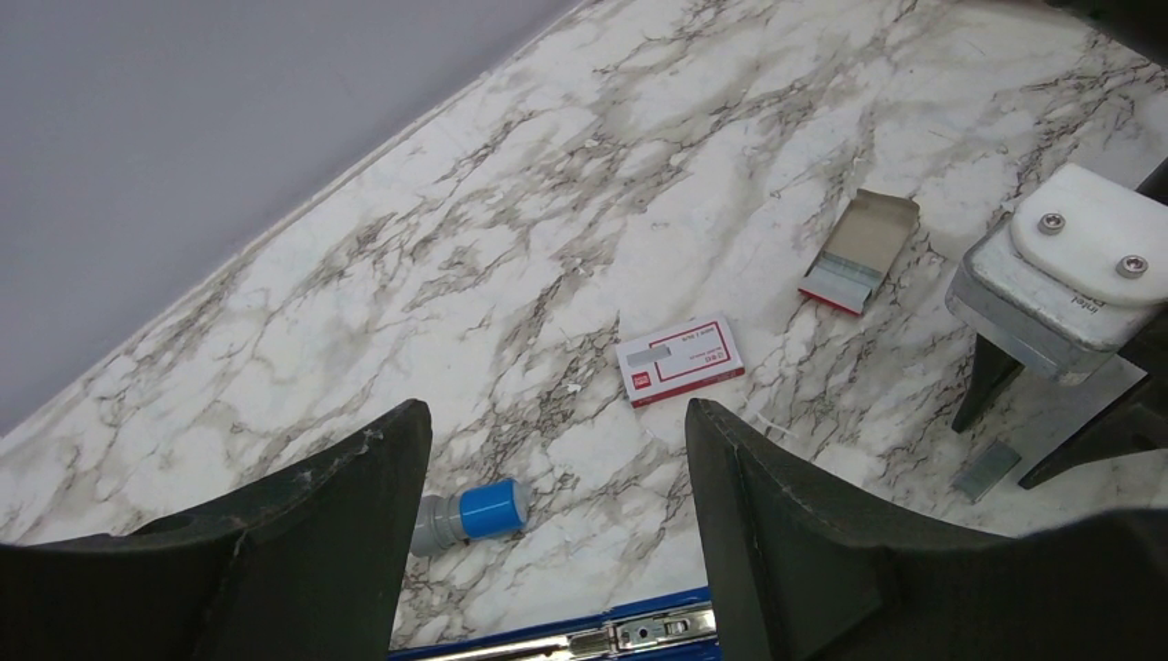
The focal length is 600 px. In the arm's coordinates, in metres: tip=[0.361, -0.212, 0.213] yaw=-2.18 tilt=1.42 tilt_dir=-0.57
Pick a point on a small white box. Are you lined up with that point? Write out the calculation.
Small white box: at (679, 358)
Going straight down, the gripper lands at: (675, 559)
Error right in the image ≈ 0.014 m
Error up in the image ≈ 0.108 m
Image right, in the arm's axes = (cos(yaw), sin(yaw)) = (cos(-2.18), sin(-2.18)) = (-0.572, -0.820)
Image up, in the arm's axes = (-sin(yaw), cos(yaw)) = (0.820, -0.572)
Move = error right × image right + error up × image up = 0.014 × (-0.572, -0.820) + 0.108 × (0.820, -0.572) = (0.081, -0.073) m
Goal = tip + move = (0.361, -0.212) + (0.081, -0.073) = (0.442, -0.285) m
Distance to move = √(0.081² + (-0.073)²) = 0.109 m
Lined up (within 0.02 m)? 0.109 ≥ 0.02, so no
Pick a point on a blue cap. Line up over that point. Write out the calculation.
Blue cap: at (492, 506)
Going straight down, the gripper lands at: (675, 559)
Error right in the image ≈ -0.094 m
Error up in the image ≈ 0.027 m
Image right, in the arm's axes = (cos(yaw), sin(yaw)) = (cos(-2.18), sin(-2.18)) = (-0.572, -0.820)
Image up, in the arm's axes = (-sin(yaw), cos(yaw)) = (0.820, -0.572)
Move = error right × image right + error up × image up = -0.094 × (-0.572, -0.820) + 0.027 × (0.820, -0.572) = (0.076, 0.062) m
Goal = tip + move = (0.361, -0.212) + (0.076, 0.062) = (0.437, -0.150) m
Distance to move = √(0.076² + 0.062²) = 0.098 m
Lined up before moving (within 0.02 m)? 0.098 ≥ 0.02, so no
